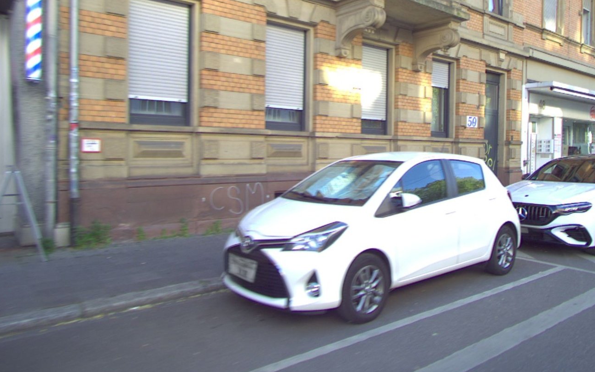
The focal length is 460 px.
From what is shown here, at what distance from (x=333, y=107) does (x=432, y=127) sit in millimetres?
4123

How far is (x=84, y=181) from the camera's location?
6734mm

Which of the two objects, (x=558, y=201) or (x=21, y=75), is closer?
(x=21, y=75)

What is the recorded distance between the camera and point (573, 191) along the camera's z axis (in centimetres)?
683

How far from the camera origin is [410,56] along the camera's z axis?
34.9 feet

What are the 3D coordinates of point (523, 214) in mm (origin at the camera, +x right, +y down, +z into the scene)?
(3575, 434, 7072)

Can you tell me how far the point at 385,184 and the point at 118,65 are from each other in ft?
15.1

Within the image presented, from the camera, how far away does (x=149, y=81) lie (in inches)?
294

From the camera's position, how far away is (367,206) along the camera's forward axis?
4304mm

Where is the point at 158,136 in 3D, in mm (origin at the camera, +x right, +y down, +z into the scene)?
(-2250, -774, 7540)

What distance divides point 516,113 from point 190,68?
10.4 meters

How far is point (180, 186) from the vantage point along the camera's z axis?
24.6 feet

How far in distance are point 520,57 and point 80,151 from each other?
41.2 feet

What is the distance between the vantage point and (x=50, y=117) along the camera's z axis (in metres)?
6.30

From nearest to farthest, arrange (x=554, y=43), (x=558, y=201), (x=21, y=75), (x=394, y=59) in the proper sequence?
1. (x=21, y=75)
2. (x=558, y=201)
3. (x=394, y=59)
4. (x=554, y=43)

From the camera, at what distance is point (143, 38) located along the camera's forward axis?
735cm

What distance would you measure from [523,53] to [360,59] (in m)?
6.93

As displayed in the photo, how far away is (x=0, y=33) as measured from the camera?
263 inches

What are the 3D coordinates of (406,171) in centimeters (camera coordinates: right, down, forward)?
(112, -14, 460)

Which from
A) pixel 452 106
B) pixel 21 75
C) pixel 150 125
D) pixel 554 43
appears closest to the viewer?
pixel 21 75

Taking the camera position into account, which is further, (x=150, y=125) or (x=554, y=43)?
(x=554, y=43)

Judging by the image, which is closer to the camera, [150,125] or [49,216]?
[49,216]

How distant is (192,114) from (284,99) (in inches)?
76.9
